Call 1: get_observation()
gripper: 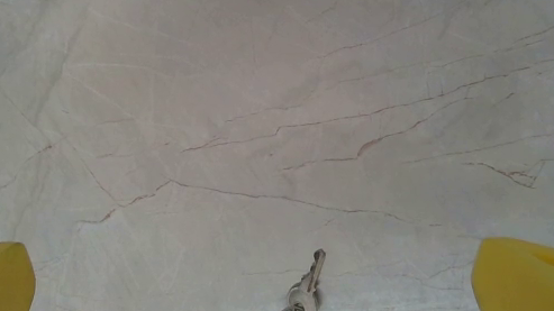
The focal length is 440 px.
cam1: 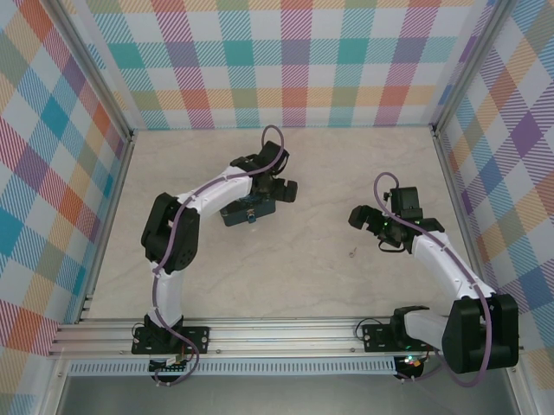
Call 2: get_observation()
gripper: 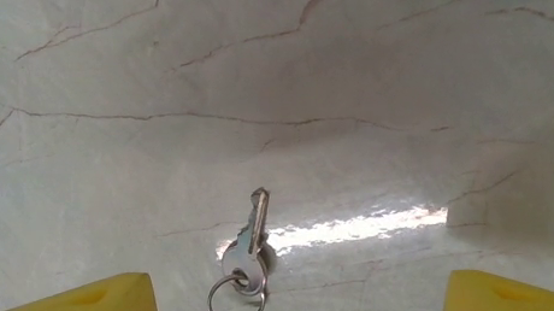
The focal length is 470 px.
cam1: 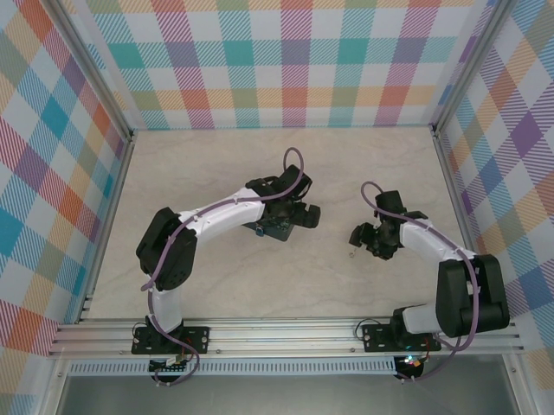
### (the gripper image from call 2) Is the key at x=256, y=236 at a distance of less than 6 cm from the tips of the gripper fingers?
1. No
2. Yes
2.

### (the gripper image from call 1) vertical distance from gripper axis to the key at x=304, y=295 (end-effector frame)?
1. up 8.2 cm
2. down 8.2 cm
2.

